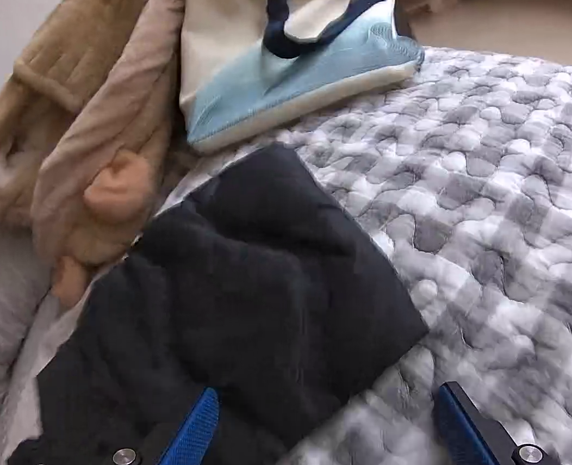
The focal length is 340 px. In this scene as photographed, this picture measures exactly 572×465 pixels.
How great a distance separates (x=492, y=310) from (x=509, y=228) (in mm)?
35

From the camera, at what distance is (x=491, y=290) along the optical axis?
0.10 meters

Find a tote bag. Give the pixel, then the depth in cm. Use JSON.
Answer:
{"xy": [293, 36], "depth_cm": 25.9}

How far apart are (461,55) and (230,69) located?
20.0 centimetres

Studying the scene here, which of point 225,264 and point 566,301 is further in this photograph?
point 225,264

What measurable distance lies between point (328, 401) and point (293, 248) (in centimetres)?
6.4

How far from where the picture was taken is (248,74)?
0.929ft

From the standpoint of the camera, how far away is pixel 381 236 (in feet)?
0.47

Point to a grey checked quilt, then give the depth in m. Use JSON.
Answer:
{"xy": [570, 242], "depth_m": 0.089}

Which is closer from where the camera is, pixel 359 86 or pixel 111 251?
pixel 359 86

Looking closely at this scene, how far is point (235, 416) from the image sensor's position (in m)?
0.12

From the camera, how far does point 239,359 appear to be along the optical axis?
0.406 feet

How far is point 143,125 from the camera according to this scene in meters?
0.32

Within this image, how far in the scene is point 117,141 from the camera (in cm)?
30.7

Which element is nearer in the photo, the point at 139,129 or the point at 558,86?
the point at 558,86

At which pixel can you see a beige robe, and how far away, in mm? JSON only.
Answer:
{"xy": [71, 97], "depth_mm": 393}

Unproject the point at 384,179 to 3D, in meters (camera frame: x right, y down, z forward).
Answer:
(0.049, -0.028, 0.164)

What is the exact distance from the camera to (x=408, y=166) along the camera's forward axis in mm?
161

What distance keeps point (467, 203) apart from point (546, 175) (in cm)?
4.0

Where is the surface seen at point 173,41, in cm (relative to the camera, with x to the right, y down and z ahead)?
(-12.8, -21.5, 31.1)
